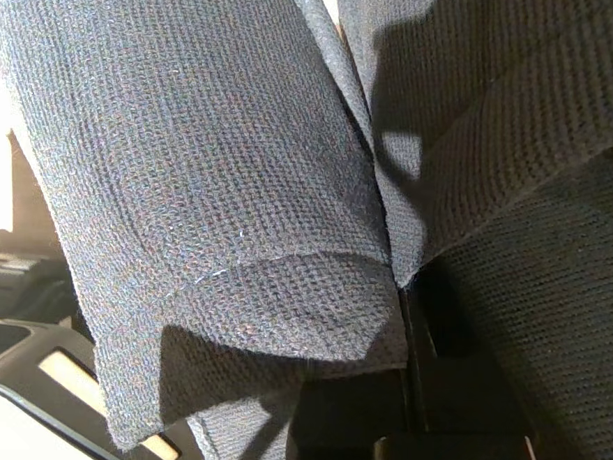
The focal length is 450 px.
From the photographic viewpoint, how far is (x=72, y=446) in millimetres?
301

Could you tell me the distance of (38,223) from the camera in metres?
0.522

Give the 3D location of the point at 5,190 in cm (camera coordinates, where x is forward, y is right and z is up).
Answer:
(51.6, -32.5, 4.2)

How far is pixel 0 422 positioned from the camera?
0.295 meters

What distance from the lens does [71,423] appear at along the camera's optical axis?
307 millimetres

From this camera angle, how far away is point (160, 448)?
0.344 meters

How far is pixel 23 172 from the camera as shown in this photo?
1.672ft

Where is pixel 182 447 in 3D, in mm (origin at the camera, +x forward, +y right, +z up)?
(357, -96, -170)

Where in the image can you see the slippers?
(213,189)

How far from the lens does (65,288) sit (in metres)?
0.477

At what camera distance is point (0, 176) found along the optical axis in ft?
1.680
